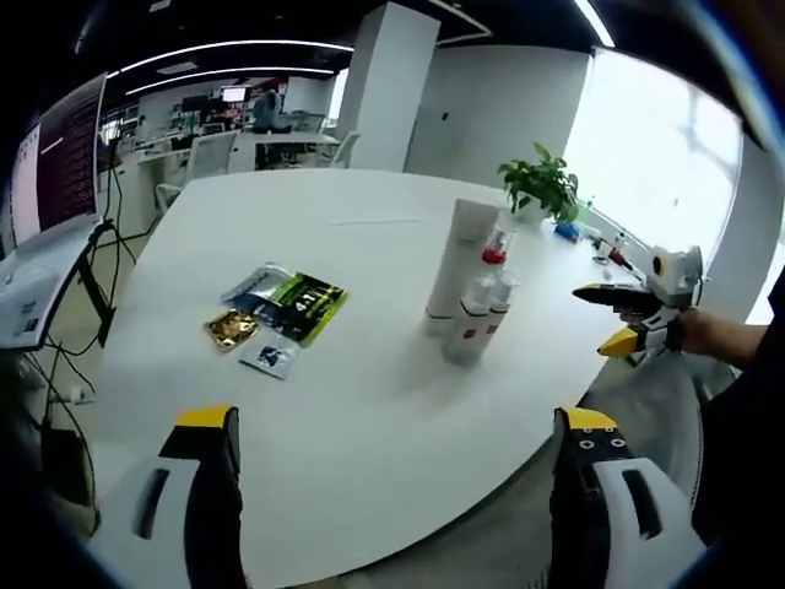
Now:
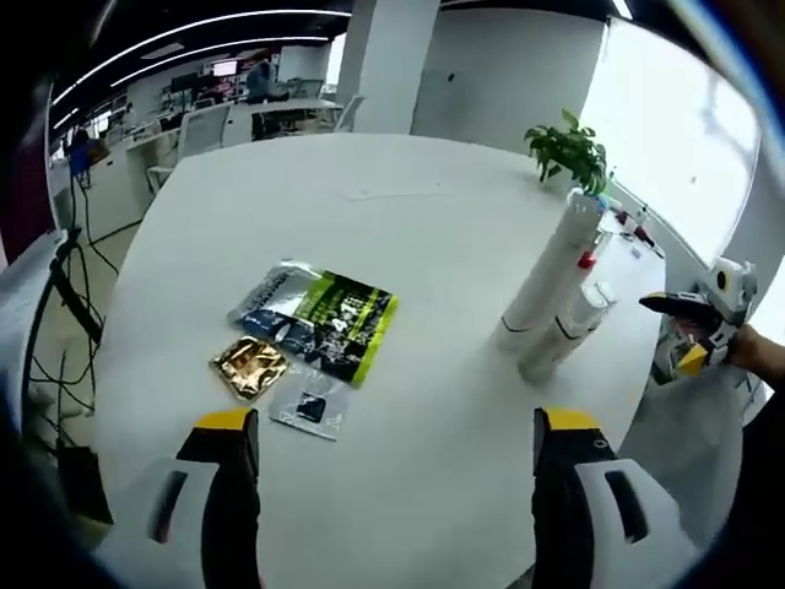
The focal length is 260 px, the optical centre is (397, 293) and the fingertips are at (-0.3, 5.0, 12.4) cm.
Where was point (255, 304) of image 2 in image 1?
[243, 290]
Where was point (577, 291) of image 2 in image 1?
[476, 278]
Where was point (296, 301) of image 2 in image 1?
[272, 290]
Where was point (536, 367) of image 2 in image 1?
[451, 344]
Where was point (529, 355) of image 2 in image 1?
[449, 336]
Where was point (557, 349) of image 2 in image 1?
[464, 326]
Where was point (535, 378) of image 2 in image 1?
[455, 356]
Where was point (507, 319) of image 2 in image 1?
[429, 309]
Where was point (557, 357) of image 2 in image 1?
[468, 336]
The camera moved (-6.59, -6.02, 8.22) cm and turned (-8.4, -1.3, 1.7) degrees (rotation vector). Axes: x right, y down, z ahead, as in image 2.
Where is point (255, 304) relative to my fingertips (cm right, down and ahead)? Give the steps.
Match in image 1: (243, 290)
Lens distortion: large, but it mostly cancels out here
With the camera's turn undone = (243, 290) rotated by (8.4, 1.3, -1.7) degrees = (249, 256)
Parallax in y = 256 - 304 = -48 px
Pixels from centre = 256 - 293 = -37 px
Depth = (focal length * move down - pixels from centre * move ahead) / parallax = (260 * (-6.02) - (-37) * 8.22) / (-48) = (-1565.2 - (-304.14)) / (-48) = -1261.06 / (-48) = 26.3 cm
Right of the camera ~ -16.1 cm
Down from the camera ~ 1.2 cm
From the fingertips = (right, down, depth) - fingertips = (-16.1, 1.2, 26.3) - (-0.3, 5.0, 12.4) = (-15.8, -3.8, 13.9) cm
Between the fingers? no
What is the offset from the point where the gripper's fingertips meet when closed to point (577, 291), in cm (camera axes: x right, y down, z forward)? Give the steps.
Match in image 1: (476, 278)
Lens distortion: too large to triangulate
Estimated depth ~ 18.9 cm
Right of the camera ~ 15.8 cm
Down from the camera ~ -0.2 cm
From the fingertips = (right, down, depth) - fingertips = (15.8, -0.2, 18.9) - (-0.3, 5.0, 12.4) = (16.1, -5.2, 6.5) cm
Between the fingers? no
